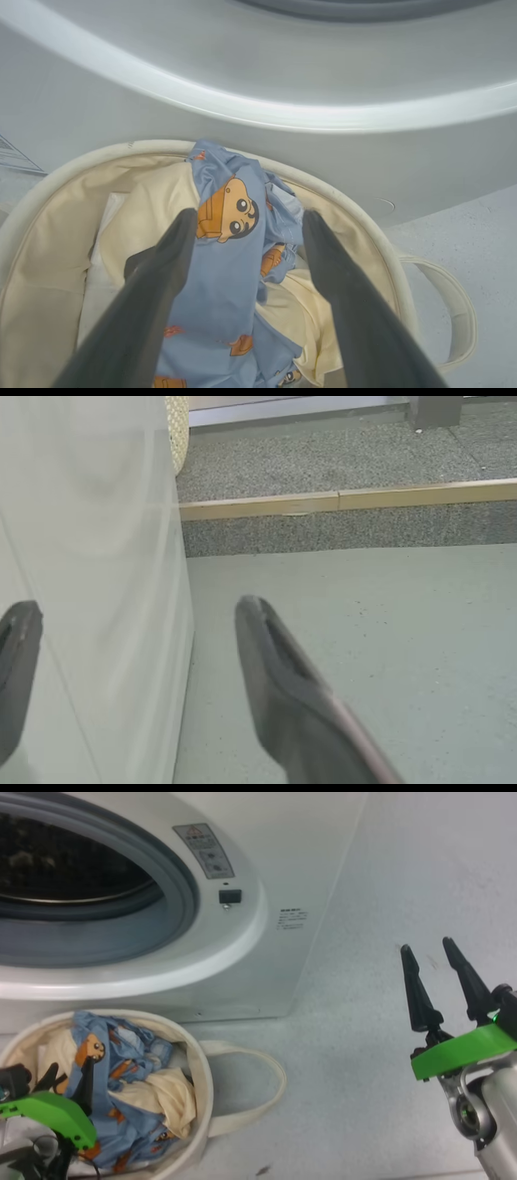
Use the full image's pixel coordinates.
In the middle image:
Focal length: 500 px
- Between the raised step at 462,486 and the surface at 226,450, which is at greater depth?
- The surface at 226,450 is further away.
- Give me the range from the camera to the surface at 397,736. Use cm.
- The camera is 68.0 cm from the surface at 397,736.
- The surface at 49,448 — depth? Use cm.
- Roughly 24.6 cm.
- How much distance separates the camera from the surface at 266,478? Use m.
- 0.976 m or so.
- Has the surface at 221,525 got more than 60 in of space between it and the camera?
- no
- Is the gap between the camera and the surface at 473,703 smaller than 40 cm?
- no
